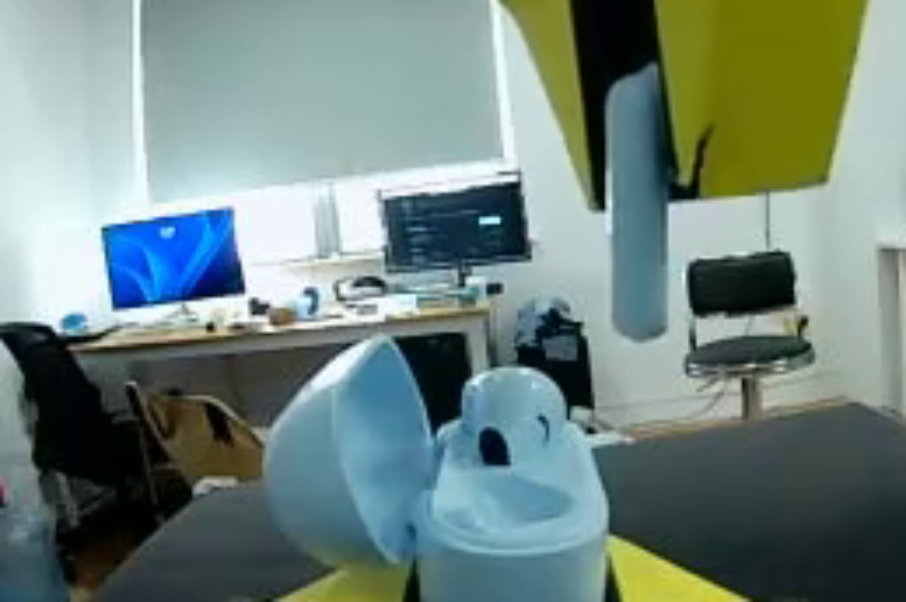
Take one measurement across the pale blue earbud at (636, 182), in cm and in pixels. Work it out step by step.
True span ≈ 3.2 cm
Edge pixels: (636, 68), (636, 341)
Span in the image = 341 − 68 = 273 px
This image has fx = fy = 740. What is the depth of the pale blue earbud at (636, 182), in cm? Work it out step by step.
Depth = focal length × true span ÷ span in the image = 740 × 3.2 ÷ 273 = 8.7 cm
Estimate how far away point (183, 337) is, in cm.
217.0
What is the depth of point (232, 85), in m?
2.84
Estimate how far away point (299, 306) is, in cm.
227.8
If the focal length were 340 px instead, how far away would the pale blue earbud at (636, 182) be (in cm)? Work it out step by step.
Depth = focal length × true span ÷ span in the image = 340 × 3.2 ÷ 273 = 4.0 cm
